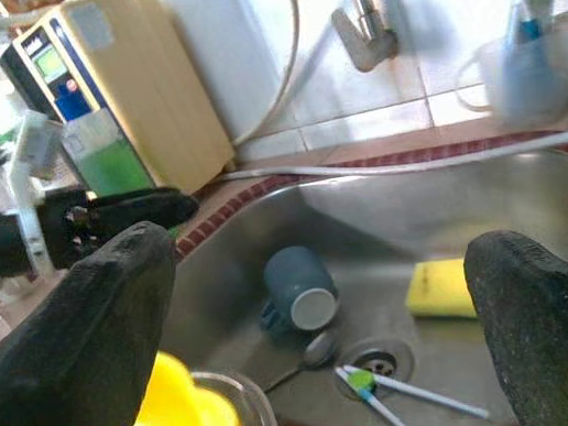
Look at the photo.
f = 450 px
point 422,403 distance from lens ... 39.4 cm
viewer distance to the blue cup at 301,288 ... 51.5 cm
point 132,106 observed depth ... 56.6 cm
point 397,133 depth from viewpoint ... 56.2 cm
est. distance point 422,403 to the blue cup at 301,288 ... 18.1 cm
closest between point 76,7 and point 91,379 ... point 91,379
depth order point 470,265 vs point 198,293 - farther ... point 198,293
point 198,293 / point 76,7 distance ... 36.6 cm
